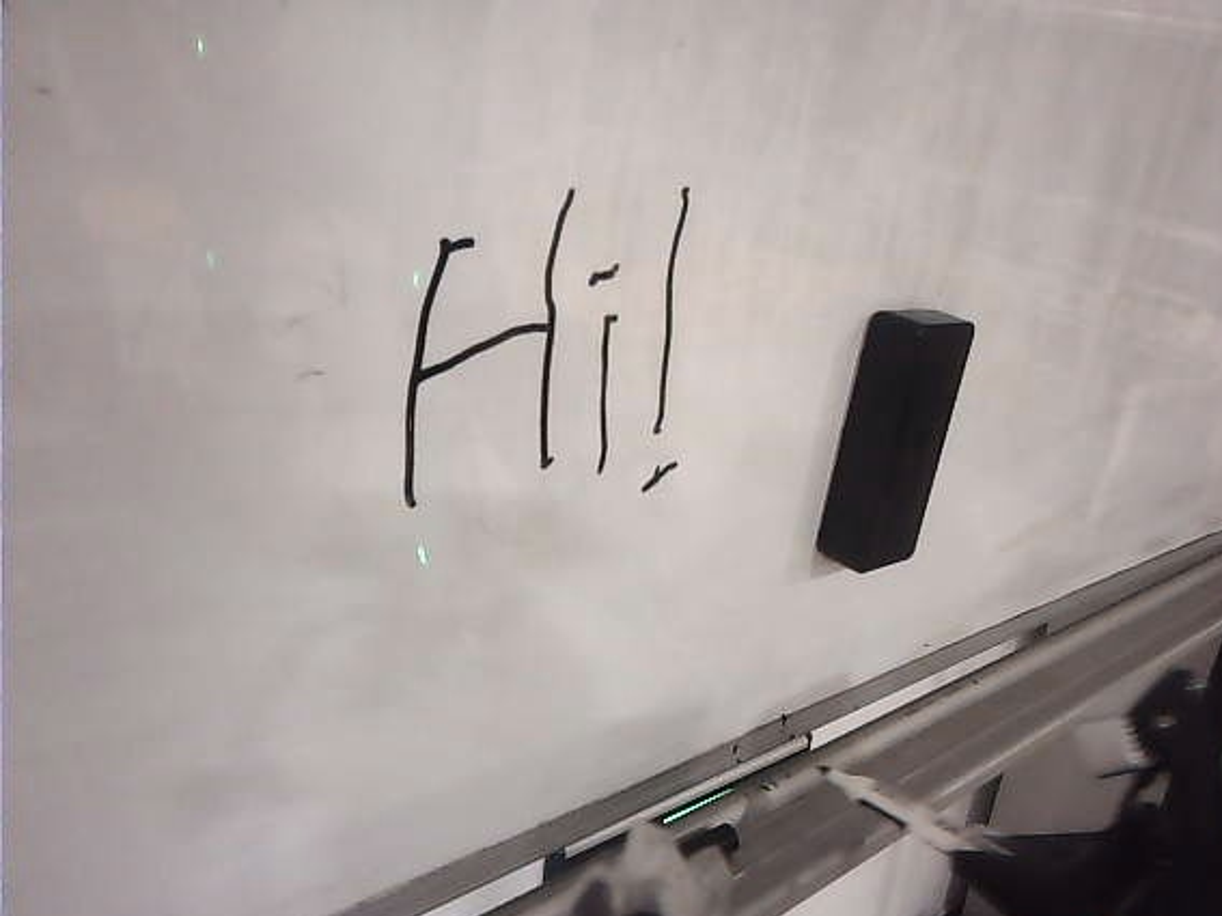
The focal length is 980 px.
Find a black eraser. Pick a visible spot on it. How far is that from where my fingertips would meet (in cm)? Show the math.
Where the fingertips would meet: pixel (612, 912), depth ~ 9.5 cm
Black eraser: pixel (912, 361), depth ~ 43.5 cm
Ahead = object depth - fingertip depth = 43.5 - 9.5 = 34.0 cm
Right of the fingertips ~ 10.0 cm
Down from the fingertips ~ -10.9 cm
Total distance = sqrt(ahead**2 + right**2 + down**2) = sqrt(34.0**2 + 10.0**2 + (-10.9)**2) = 37.1 cm
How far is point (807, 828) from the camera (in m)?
0.509
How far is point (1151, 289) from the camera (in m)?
0.637
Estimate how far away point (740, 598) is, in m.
0.459
